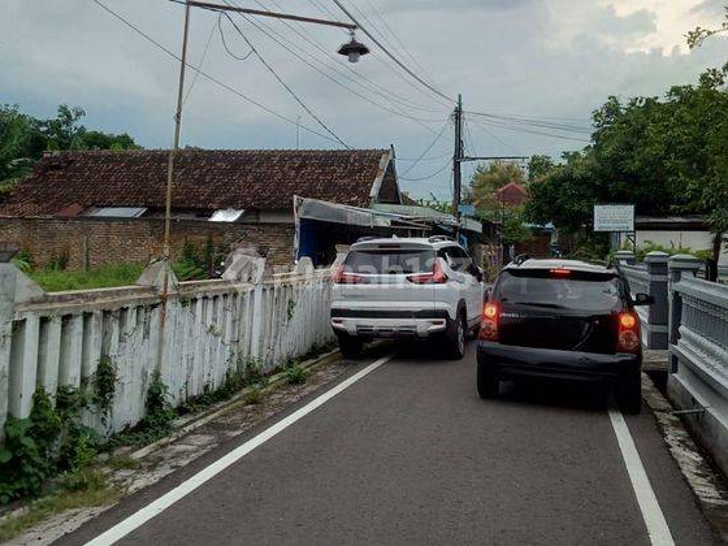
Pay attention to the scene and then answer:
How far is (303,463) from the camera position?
5819 millimetres

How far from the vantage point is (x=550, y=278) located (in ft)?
26.3

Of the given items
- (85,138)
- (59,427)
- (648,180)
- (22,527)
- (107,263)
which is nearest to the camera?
(22,527)

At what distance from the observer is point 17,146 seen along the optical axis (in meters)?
31.0

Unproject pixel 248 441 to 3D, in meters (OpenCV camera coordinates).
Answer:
(-1.01, 1.48, 6.50)

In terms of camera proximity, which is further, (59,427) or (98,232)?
(98,232)

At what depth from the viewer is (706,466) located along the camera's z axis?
626 centimetres

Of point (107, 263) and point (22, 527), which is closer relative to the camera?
point (22, 527)

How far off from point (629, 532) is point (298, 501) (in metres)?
2.09

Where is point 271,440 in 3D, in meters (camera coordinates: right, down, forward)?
(-0.82, 1.47, 6.54)

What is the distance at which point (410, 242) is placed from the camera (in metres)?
11.1

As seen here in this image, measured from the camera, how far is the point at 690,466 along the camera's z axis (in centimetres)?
620

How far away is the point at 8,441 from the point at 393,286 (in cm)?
678

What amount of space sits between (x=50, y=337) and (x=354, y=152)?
77.1 feet

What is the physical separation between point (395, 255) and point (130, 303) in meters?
5.47

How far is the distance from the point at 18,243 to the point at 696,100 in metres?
7.40

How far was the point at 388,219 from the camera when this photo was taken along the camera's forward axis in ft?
70.5

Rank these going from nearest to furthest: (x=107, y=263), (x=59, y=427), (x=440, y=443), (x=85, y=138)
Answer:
1. (x=59, y=427)
2. (x=440, y=443)
3. (x=107, y=263)
4. (x=85, y=138)

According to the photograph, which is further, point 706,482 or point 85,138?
point 85,138

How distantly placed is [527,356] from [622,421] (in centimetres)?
114

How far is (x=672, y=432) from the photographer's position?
24.1 ft

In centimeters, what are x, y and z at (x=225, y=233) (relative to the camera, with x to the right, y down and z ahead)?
(-401, -115, 2148)

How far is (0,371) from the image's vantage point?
475 cm
